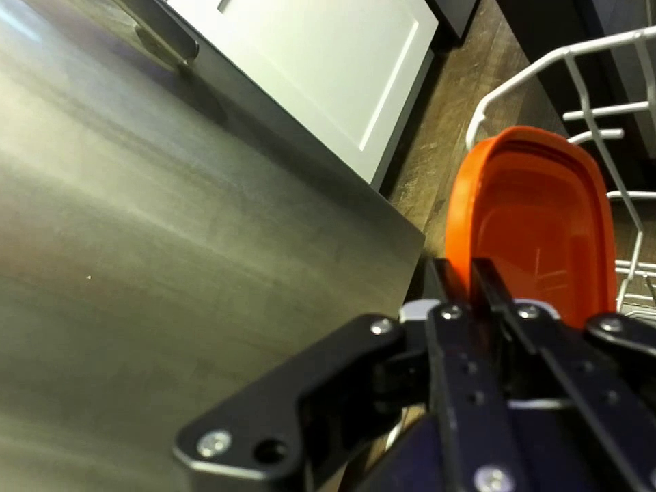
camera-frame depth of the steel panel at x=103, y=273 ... 24.6 inches
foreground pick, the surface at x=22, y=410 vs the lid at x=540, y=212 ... the lid at x=540, y=212
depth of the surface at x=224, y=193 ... 28.7 inches
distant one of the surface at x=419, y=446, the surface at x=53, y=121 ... the surface at x=53, y=121
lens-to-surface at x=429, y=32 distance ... 50.3 inches
